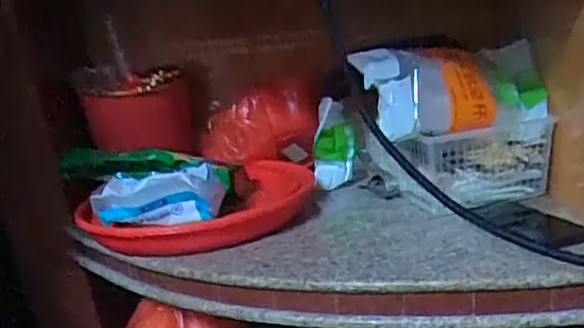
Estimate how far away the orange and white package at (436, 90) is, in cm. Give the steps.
Edges: (365, 89), (535, 64)
Actual span ≈ 23.2 cm
Span in the image = sqrt((535 - 365)^2 + (89 - 64)^2) = 172 px
Focal length ≈ 610 px
Depth = focal length * actual span / span in the image = 610 * 23.2 / 172 = 82.3 cm
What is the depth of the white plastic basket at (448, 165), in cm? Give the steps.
Edges: (371, 160), (551, 146)
Actual span ≈ 26.0 cm
Span in the image = sqrt((551 - 371)^2 + (160 - 146)^2) = 181 px
Depth = focal length * actual span / span in the image = 610 * 26.0 / 181 = 87.6 cm
